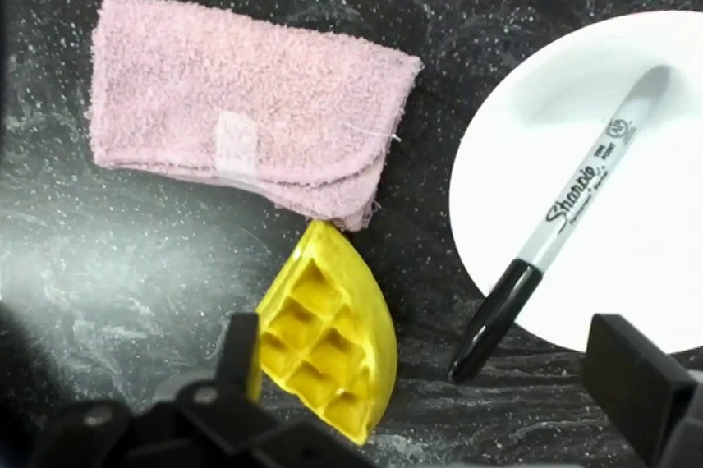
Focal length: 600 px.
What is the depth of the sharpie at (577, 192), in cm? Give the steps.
Physical span: about 14.0 cm
Opposite edges: (452, 380), (663, 65)
Apparent span = sqrt((663 - 452)^2 + (380 - 65)^2) = 379 px
Depth = focal length * physical span / apparent span = 600 * 14.0 / 379 = 22.2 cm
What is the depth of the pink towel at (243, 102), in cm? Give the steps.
Physical span: about 7.2 cm
Opposite edges: (223, 184), (264, 22)
Apparent span = sqrt((264 - 223)^2 + (184 - 22)^2) = 167 px
Depth = focal length * physical span / apparent span = 600 * 7.2 / 167 = 25.9 cm
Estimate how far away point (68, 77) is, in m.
0.305
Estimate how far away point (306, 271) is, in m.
0.268
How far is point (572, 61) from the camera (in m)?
0.206
